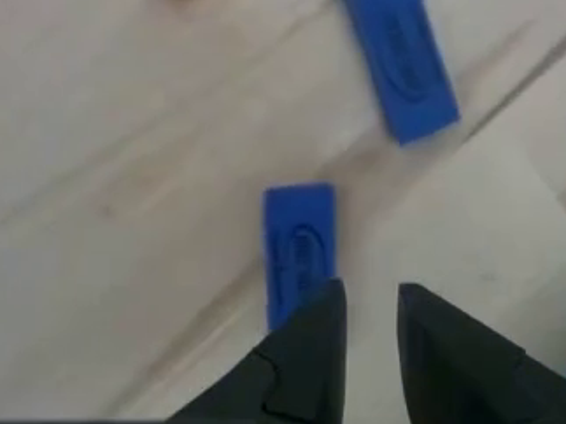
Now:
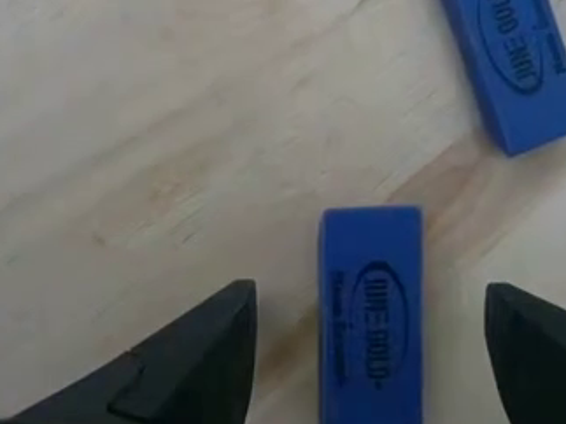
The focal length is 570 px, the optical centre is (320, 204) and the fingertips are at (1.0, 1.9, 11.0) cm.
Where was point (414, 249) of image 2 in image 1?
[329, 215]
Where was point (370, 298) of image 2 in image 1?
[298, 249]
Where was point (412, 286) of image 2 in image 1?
[328, 240]
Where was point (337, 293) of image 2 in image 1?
[275, 246]
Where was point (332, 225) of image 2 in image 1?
[271, 200]
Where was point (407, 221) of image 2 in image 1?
[324, 196]
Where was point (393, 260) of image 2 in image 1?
[315, 222]
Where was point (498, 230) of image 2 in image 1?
[396, 197]
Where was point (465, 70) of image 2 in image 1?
[370, 81]
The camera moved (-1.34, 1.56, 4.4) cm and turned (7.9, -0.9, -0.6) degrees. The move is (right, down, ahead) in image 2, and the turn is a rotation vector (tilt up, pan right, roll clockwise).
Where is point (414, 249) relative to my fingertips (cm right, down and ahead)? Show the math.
Match in image 1: (329, 215)
Lens distortion: small
Without the rotation = (329, 215) rotated by (-7.9, 0.9, 0.6) degrees = (338, 294)
Disparity in x = 338 - 414 = -76 px
Pixels from centre = 338 - 320 = 18 px
Depth = (focal length × move right - pixels from centre × move ahead) / disparity = (570 × (-1.34) - 18 × 4.4) / (-76) = (-763.8 - 79.2) / (-76) = -843 / (-76) = 11.1 cm
Right of the camera = (x - centre x) × depth / focal length = (414 - 320) × 11.1 / 570 = 1.8 cm
Down from the camera = (y - centre y) × depth / focal length = (249 - 204) × 11.1 / 570 = 0.9 cm
From the fingertips = (right, down, depth) - fingertips = (1.8, 0.9, 11.1) - (1.0, 1.9, 11.0) = (0.8, -1.0, 0.1) cm
Between the fingers? yes
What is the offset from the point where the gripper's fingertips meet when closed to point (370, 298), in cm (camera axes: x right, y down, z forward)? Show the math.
Match in image 1: (298, 249)
Lens distortion: small
Without the rotation = (298, 249) rotated by (-7.9, 0.9, 0.6) degrees = (306, 329)
Disparity in x = 306 - 370 = -64 px
Pixels from centre = 306 - 320 = -14 px
Depth = (focal length × move right - pixels from centre × move ahead) / disparity = (570 × (-1.34) - (-14) × 4.4) / (-64) = (-763.8 - (-61.6)) / (-64) = -702.2 / (-64) = 11.0 cm
Right of the camera = (x - centre x) × depth / focal length = (370 - 320) × 11.0 / 570 = 1.0 cm
Down from the camera = (y - centre y) × depth / focal length = (298 - 204) × 11.0 / 570 = 1.8 cm
From the fingertips = (right, down, depth) - fingertips = (1.0, 1.8, 11.0) - (1.0, 1.9, 11.0) = (0.0, -0.1, 0.0) cm
Between the fingers? yes
